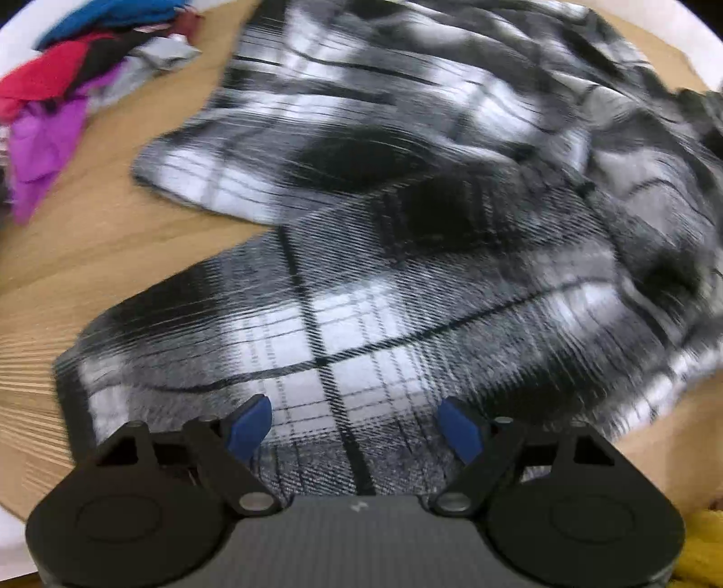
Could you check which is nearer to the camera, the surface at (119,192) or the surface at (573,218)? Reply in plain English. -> Going with the surface at (573,218).
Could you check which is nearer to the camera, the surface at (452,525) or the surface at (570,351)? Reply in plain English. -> Going with the surface at (452,525).
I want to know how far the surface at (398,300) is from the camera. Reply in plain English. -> The camera is 0.155 metres from the surface at (398,300).
